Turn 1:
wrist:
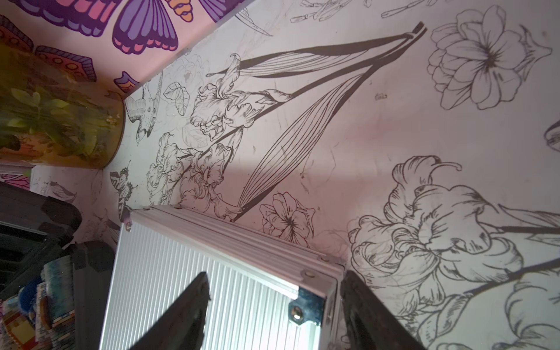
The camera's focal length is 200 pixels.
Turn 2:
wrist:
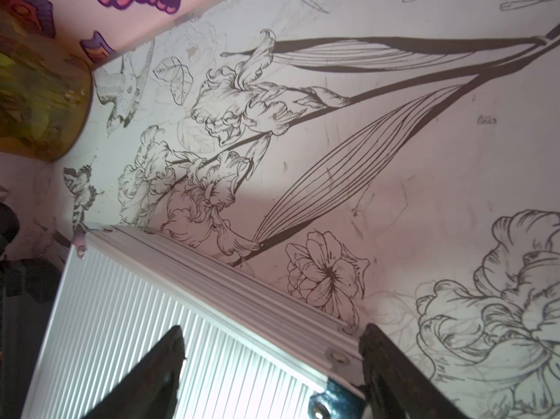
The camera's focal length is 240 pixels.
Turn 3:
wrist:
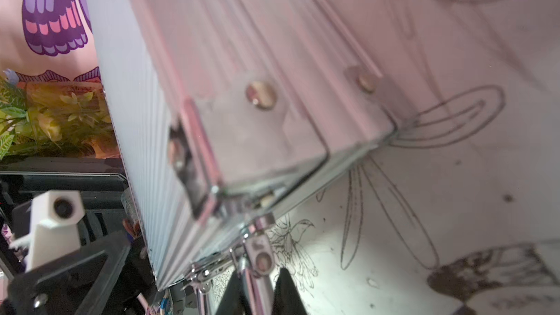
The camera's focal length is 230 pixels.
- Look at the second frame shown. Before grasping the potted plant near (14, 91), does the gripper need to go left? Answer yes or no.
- Yes
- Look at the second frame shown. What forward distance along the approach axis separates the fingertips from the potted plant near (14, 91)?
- Approx. 0.22 m
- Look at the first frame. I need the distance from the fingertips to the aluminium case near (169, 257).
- Approx. 0.11 m
